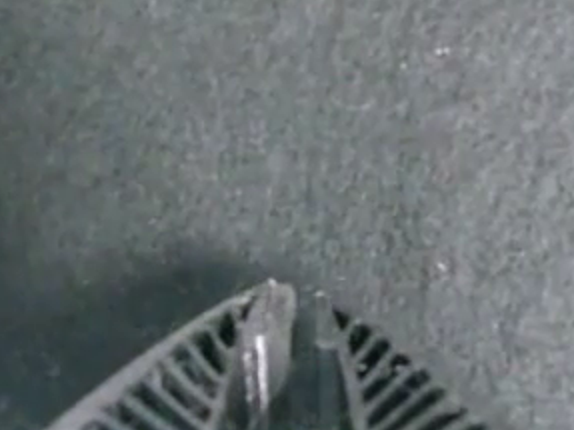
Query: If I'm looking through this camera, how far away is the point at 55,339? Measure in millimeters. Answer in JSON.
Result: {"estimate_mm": 157}
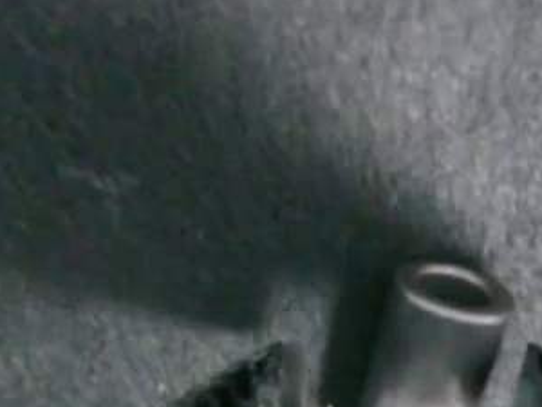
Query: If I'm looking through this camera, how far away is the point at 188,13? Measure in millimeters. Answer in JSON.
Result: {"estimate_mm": 134}
